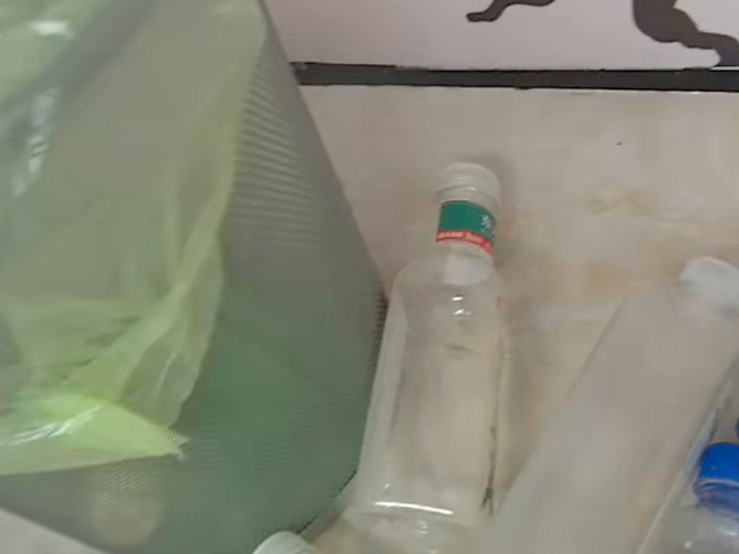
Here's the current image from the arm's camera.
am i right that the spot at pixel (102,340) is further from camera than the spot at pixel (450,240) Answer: no
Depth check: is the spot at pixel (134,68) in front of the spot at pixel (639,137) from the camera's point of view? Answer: yes
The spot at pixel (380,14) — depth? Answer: 583 mm
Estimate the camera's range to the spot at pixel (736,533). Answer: 300 mm
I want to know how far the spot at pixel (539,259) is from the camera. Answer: 447 mm
